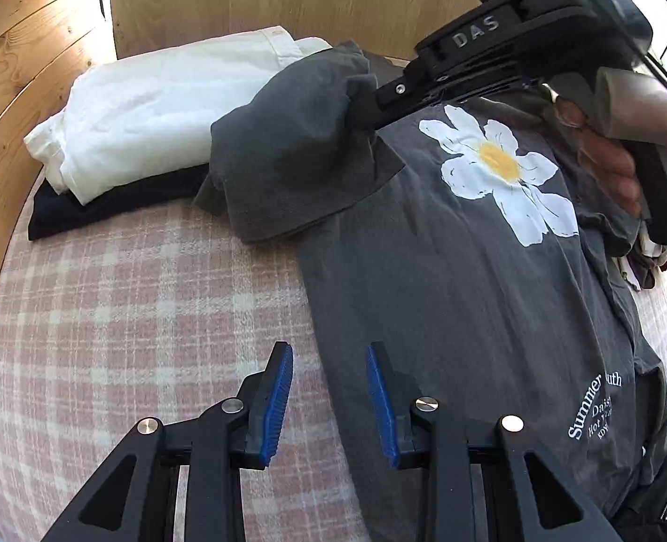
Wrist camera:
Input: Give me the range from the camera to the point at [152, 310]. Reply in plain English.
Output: From the viewpoint of this photo, the point at [152, 310] is 5.6 in away.
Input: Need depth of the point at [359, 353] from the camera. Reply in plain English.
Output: The point at [359, 353] lies at roughly 5.9 in from the camera.
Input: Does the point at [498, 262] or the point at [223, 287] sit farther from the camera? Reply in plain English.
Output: Of the point at [498, 262] and the point at [223, 287], the more remote from the camera is the point at [498, 262].
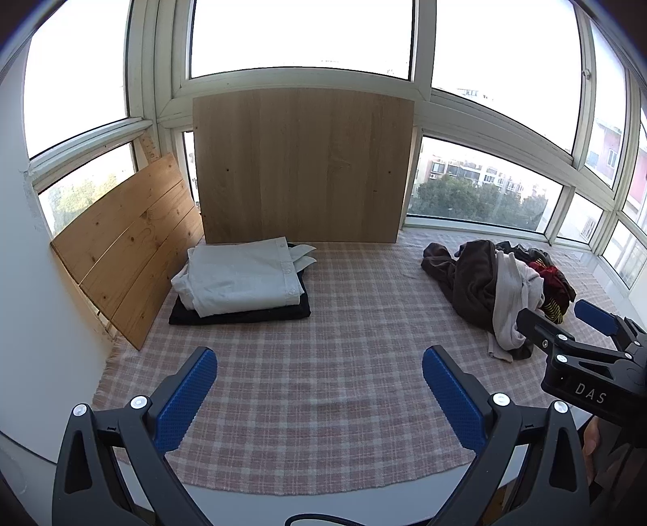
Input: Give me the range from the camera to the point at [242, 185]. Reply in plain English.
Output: From the viewpoint of this photo, the point at [242, 185] is 22.6 in away.
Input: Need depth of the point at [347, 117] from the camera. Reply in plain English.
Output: The point at [347, 117] lies at roughly 19.6 in from the camera.
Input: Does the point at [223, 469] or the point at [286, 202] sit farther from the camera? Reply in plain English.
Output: Of the point at [223, 469] and the point at [286, 202], the more remote from the camera is the point at [286, 202].
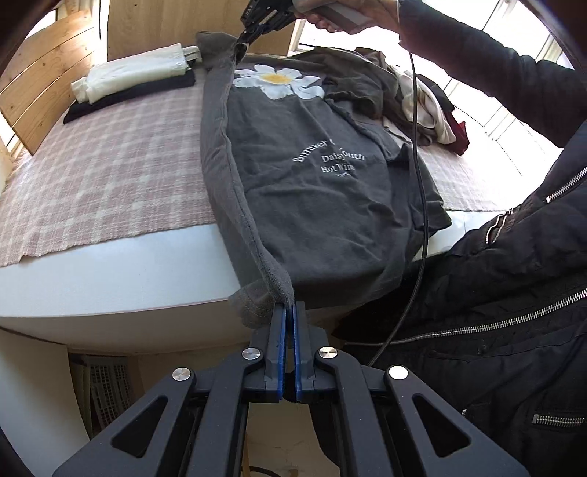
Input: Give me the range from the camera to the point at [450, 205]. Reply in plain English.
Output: From the viewpoint of this photo, the point at [450, 205] is 12.4 in away.
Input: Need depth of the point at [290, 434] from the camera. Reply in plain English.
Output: The point at [290, 434] lies at roughly 27.2 in from the camera.
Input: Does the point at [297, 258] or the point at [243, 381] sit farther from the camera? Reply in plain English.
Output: Of the point at [297, 258] and the point at [243, 381], the more remote from the camera is the point at [297, 258].
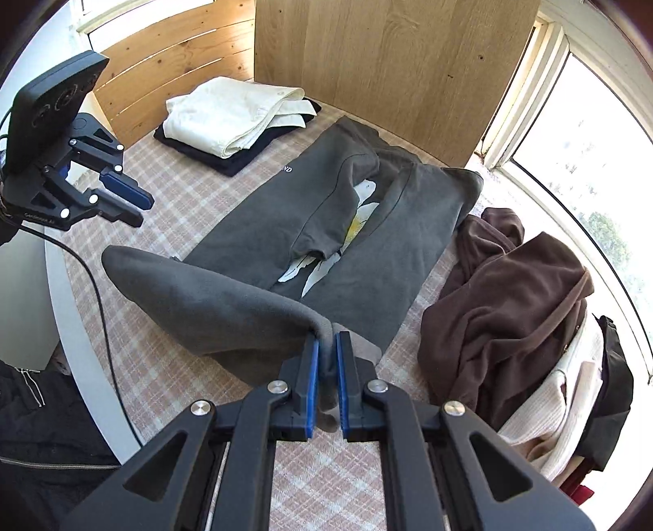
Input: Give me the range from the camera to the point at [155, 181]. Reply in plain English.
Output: From the viewpoint of this photo, the point at [155, 181] is 13.7 in away.
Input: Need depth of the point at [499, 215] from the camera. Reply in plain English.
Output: The point at [499, 215] lies at roughly 12.3 in from the camera.
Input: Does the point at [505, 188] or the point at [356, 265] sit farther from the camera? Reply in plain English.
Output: Of the point at [505, 188] and the point at [356, 265], the more remote from the camera is the point at [505, 188].
